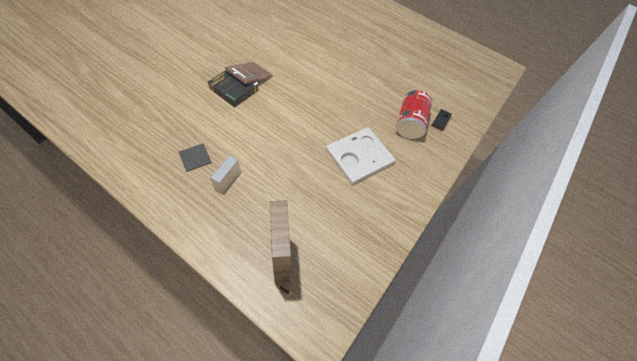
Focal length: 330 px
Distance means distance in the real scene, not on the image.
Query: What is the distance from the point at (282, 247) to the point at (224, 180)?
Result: 264 millimeters
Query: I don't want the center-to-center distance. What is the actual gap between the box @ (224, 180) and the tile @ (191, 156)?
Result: 46 millimeters
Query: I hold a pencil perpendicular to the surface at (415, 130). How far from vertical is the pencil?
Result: 90 deg
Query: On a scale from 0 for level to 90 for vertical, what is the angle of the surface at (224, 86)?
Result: 0 deg
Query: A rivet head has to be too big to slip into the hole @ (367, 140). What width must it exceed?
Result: 33 millimeters
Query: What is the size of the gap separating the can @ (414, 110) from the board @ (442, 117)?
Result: 24 millimeters
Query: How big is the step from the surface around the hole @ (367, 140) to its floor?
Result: 7 millimeters
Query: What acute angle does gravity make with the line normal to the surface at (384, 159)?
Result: 0 deg
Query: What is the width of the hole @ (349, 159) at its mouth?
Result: 44 millimeters
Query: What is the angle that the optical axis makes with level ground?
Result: 59 deg
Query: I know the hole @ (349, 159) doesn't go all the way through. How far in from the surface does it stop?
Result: 14 millimeters
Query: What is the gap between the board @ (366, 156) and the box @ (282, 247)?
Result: 193 millimeters
